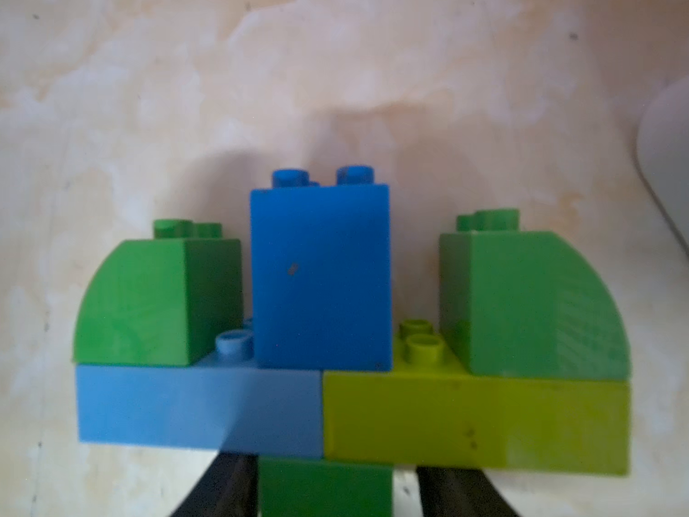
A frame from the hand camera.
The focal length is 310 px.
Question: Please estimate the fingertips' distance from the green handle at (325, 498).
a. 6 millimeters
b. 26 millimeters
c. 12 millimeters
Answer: b

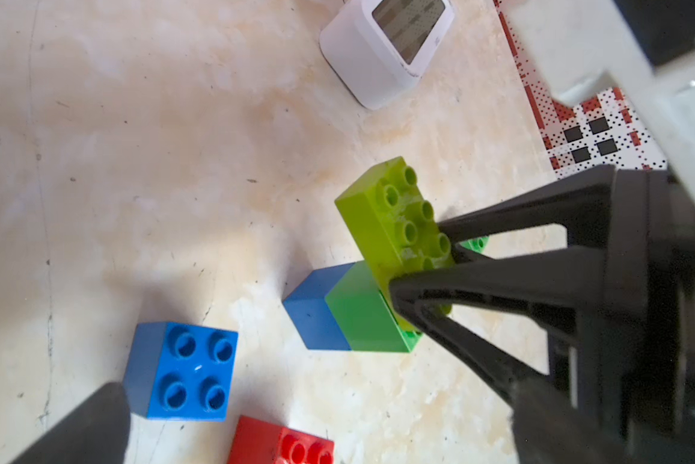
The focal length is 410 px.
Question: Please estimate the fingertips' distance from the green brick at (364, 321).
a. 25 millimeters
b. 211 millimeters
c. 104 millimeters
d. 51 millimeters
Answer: c

